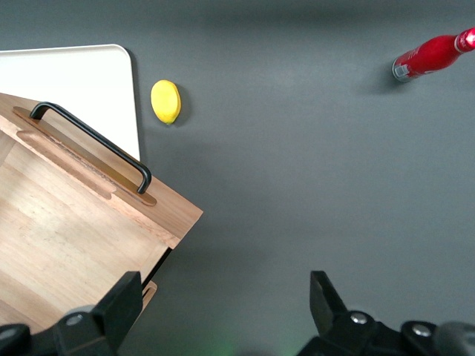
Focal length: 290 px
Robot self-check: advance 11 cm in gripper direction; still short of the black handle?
Yes.
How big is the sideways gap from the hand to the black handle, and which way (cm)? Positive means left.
22.1
